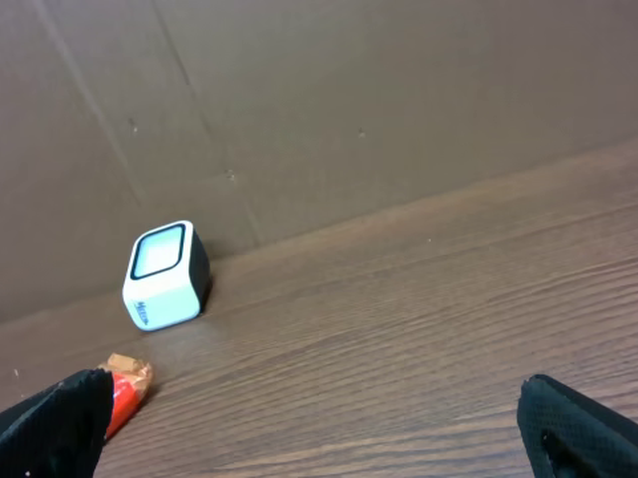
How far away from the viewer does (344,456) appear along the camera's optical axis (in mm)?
297

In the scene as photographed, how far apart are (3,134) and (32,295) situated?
27.8 cm

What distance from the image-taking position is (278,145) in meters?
0.600

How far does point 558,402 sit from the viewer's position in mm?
80

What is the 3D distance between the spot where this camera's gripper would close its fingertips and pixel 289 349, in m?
0.333

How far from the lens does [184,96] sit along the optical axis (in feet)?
1.887

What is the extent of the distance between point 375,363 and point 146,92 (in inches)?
18.18

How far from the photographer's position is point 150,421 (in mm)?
393

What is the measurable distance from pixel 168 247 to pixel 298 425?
31.9 centimetres

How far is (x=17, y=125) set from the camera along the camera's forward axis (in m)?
0.601

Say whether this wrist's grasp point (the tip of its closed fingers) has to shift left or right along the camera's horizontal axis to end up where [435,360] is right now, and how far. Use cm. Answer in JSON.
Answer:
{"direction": "right", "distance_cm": 9.4}

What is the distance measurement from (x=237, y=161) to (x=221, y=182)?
4.1 centimetres

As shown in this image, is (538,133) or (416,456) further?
(538,133)

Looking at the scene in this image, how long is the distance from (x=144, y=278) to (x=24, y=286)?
34.5cm

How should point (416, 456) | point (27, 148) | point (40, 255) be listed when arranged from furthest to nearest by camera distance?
point (40, 255) → point (27, 148) → point (416, 456)

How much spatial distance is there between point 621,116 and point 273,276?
50.5 cm

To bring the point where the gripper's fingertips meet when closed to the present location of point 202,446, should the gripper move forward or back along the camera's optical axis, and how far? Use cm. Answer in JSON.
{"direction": "forward", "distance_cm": 25.1}

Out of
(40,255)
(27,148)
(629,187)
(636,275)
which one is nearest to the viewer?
(636,275)

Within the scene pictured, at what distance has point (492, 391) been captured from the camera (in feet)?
0.999

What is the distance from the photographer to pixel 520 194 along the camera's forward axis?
0.542 meters

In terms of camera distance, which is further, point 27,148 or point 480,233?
point 27,148

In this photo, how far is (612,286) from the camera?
355 mm

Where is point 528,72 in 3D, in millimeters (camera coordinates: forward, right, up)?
(546, 266, 212)

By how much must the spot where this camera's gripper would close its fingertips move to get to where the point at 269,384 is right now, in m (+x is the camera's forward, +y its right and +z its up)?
(0.291, -0.044, -0.096)

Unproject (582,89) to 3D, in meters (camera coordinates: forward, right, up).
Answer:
(0.552, 0.340, 0.193)

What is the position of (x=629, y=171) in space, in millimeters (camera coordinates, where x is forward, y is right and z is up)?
(505, 364, 79)

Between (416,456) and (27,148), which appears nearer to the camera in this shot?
(416,456)
